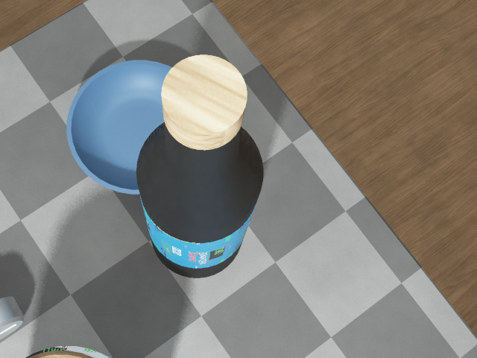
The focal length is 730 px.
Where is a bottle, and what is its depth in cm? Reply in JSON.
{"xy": [200, 168], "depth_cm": 28.9}
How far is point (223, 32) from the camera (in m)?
0.518
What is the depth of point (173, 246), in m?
0.381
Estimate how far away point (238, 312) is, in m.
0.464
